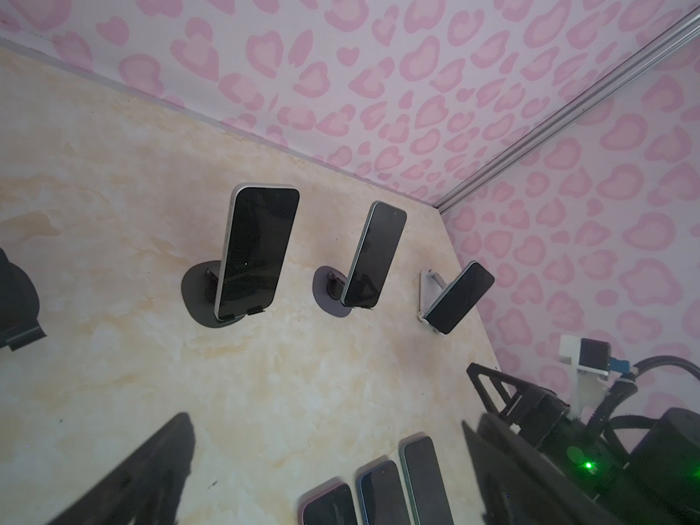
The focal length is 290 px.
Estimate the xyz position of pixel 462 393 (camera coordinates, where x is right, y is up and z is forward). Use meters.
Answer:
(0.222, -0.244, 0.601)

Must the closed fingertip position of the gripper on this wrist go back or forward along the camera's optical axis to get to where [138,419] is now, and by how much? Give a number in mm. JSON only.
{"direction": "forward", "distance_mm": 170}

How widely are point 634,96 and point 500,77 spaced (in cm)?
29.3

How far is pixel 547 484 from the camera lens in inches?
2.70

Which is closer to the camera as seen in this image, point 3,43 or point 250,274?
point 250,274

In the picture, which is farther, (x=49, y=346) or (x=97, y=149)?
(x=97, y=149)

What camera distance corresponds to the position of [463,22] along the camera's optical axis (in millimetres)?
486

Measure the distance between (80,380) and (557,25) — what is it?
2.704ft

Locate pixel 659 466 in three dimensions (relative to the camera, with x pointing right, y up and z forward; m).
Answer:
(0.272, -0.168, 0.277)

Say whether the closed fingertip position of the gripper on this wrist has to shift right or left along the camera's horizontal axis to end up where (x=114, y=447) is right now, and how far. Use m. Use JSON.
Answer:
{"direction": "left", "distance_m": 0.201}

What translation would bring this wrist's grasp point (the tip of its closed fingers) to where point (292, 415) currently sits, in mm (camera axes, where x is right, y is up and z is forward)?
(-66, -127, 267)

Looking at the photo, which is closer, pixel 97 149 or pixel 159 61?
pixel 97 149

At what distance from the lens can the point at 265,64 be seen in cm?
45.5

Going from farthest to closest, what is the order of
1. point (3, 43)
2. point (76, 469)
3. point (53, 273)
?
point (3, 43), point (53, 273), point (76, 469)

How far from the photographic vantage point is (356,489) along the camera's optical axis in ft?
1.228

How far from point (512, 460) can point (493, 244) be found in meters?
0.841

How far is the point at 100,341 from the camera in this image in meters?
0.270

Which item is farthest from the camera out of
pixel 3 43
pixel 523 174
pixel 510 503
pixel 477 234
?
pixel 477 234

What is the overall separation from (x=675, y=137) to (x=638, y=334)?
360 millimetres

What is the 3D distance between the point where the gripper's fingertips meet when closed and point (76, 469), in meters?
0.277

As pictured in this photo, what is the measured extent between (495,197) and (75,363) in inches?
35.92

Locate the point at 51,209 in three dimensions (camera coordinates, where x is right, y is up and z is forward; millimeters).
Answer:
(-311, 52, 286)

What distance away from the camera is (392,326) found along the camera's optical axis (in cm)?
54.8

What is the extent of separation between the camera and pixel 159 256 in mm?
336

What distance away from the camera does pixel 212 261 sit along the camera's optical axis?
375 mm

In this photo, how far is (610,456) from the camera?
0.321 metres

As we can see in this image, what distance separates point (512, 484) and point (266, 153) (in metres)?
0.546
